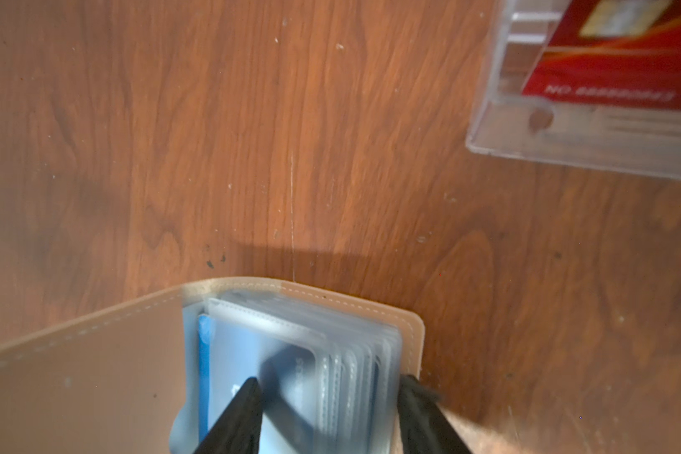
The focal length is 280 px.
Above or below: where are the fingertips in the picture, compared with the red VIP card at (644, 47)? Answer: below
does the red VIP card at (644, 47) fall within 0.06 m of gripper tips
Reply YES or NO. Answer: NO
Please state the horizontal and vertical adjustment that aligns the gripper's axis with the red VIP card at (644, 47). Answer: right: 0.065 m and up: 0.094 m
